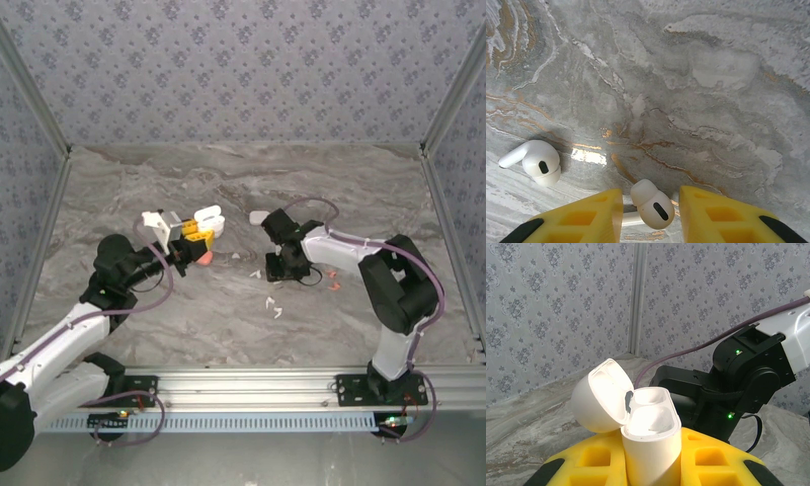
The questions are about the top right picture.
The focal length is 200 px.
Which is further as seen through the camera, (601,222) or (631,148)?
(631,148)

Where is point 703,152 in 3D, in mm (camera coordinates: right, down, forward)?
(24, 14, 88)

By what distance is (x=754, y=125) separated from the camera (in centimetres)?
8.2

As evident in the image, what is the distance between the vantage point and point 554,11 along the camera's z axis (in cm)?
8.0

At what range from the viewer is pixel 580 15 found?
0.258 feet

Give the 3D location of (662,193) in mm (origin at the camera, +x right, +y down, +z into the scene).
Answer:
(6, 33, 91)

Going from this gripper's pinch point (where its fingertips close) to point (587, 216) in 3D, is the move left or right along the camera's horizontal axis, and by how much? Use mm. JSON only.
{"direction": "left", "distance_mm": 24}

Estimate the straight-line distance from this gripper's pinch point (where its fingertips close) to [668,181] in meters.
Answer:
0.01

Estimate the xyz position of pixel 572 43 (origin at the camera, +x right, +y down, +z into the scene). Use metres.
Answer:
(-0.032, -0.033, 0.082)

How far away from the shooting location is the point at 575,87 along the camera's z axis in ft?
0.29

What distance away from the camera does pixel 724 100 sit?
0.264 feet

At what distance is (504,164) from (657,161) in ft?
0.25

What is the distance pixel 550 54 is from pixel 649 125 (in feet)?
0.17

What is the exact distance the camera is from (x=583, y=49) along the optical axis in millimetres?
82

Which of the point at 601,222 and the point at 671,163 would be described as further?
the point at 671,163

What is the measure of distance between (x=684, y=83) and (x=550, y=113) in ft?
0.21

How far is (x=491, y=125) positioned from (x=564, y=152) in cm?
4.0

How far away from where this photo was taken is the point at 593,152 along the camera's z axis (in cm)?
9.6

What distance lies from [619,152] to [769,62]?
0.239 ft

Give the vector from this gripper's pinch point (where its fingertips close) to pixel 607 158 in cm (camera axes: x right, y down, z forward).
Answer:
(-2.1, -1.8, 0.2)

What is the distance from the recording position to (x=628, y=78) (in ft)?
0.27

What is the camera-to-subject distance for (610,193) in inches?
3.27

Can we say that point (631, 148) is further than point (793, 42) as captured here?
Yes

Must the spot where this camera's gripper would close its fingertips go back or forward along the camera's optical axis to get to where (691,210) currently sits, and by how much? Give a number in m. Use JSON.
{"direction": "back", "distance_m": 0.023}

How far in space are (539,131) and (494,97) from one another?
2.7 centimetres
